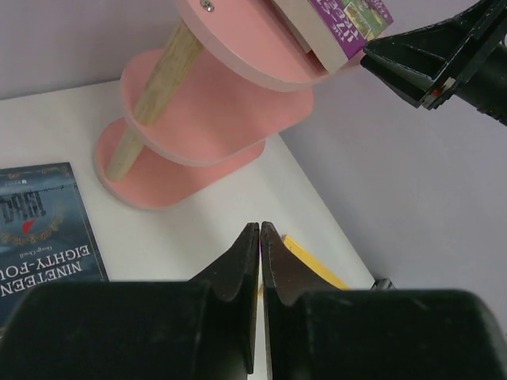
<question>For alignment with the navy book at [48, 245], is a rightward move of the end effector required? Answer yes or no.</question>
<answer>no</answer>
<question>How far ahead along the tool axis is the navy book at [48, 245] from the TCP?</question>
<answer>Estimated 0.127 m.</answer>
